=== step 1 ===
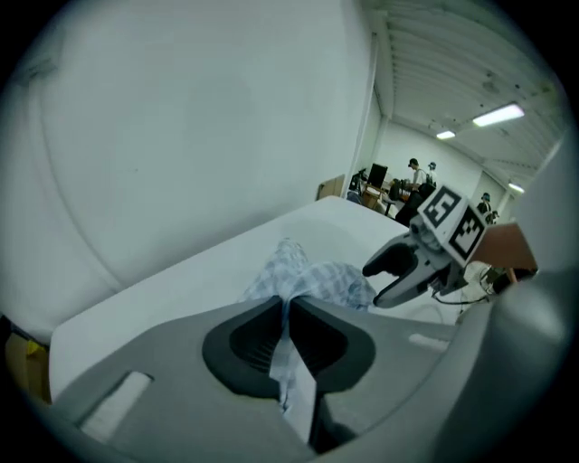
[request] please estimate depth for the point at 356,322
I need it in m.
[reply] 0.061 m
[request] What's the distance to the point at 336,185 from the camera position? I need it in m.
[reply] 1.171 m
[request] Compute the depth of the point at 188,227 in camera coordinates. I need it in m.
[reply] 0.324 m
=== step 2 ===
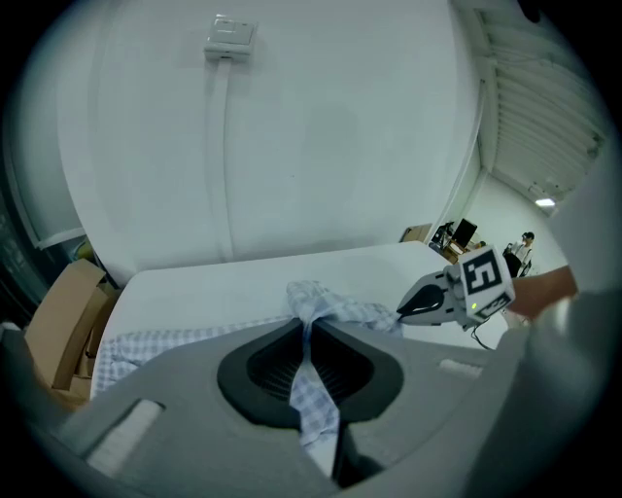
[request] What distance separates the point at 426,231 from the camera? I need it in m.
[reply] 1.179 m
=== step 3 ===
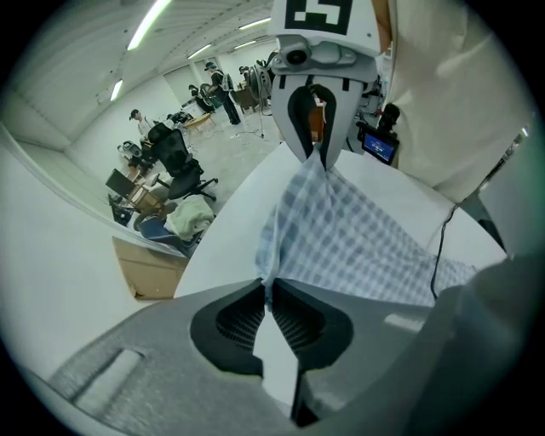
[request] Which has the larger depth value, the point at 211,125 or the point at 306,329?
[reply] the point at 211,125
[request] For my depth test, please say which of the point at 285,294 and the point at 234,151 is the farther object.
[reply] the point at 234,151
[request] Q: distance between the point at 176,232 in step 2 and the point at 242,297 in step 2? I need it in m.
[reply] 0.227 m
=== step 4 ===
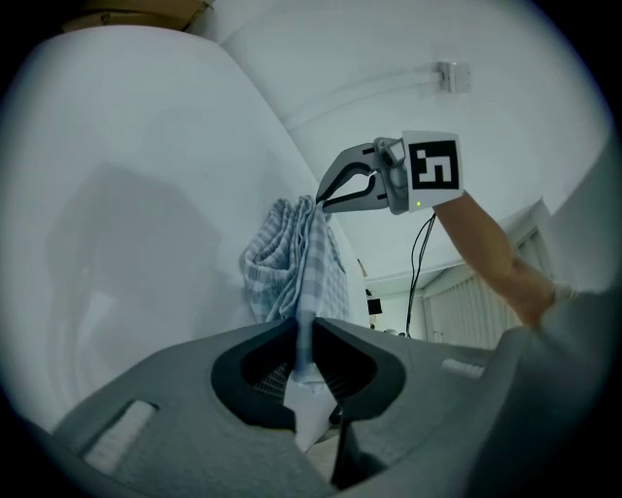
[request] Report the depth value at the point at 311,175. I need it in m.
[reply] 0.396 m
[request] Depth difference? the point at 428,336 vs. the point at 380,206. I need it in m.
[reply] 3.394 m
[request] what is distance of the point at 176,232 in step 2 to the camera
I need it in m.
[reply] 0.282 m
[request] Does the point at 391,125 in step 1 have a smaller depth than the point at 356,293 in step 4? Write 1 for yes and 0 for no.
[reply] 0
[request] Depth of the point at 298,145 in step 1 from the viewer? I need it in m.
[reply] 0.547 m
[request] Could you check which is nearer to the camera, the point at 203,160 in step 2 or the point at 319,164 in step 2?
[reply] the point at 203,160 in step 2
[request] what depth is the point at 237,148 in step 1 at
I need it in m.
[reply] 0.340 m
